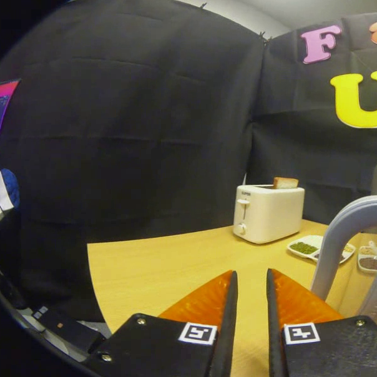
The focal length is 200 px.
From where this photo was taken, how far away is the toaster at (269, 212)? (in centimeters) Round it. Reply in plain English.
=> Estimated at 47 cm.
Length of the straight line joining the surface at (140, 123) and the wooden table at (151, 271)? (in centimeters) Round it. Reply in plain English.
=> roughly 60 cm
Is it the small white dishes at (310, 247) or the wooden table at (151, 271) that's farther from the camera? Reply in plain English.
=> Looks like the small white dishes.
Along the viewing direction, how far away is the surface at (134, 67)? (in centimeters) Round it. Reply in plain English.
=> Somewhere near 67 cm.
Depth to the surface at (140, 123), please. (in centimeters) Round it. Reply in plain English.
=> 73 cm.
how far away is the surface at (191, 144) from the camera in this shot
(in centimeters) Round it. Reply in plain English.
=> Depth: 83 cm.
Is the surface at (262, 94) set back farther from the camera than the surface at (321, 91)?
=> yes
